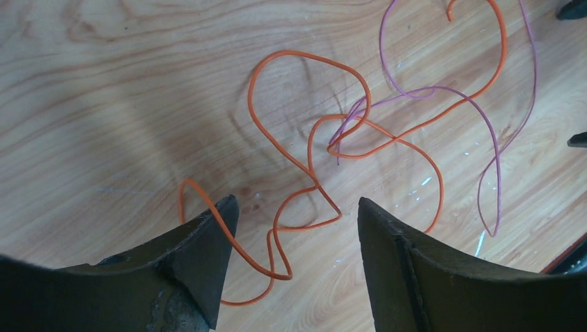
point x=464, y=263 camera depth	7.3 cm
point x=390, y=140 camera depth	18.1 cm
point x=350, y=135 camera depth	16.8 cm
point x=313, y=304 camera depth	20.3 cm
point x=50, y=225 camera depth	12.4 cm
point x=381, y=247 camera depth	10.8 cm
